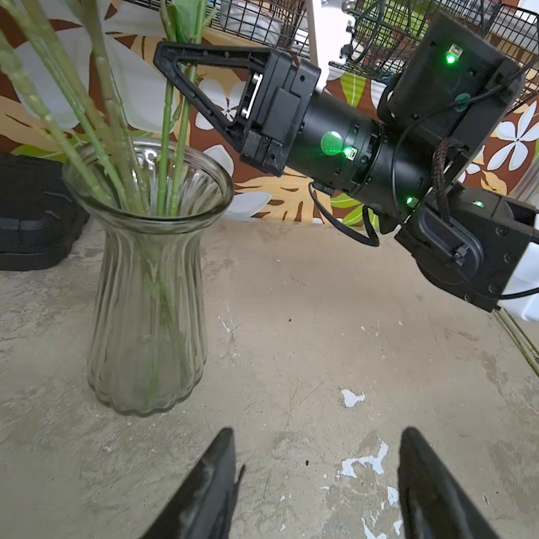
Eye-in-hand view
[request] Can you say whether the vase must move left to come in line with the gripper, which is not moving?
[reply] No.
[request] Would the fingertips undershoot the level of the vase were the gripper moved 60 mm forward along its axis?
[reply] Yes.
